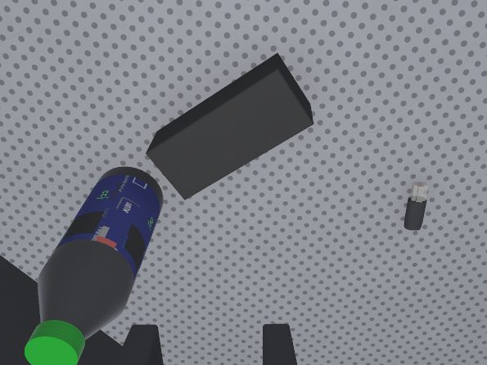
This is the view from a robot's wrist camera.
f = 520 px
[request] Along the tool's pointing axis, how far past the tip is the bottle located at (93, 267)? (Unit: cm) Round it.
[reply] 17 cm.
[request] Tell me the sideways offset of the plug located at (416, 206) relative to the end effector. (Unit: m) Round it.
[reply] 0.14 m right.
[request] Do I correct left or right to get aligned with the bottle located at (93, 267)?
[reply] Left.
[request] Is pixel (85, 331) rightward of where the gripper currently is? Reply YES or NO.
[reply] NO.
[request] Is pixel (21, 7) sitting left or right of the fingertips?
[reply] Left.
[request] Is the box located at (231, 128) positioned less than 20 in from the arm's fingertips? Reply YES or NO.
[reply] YES.
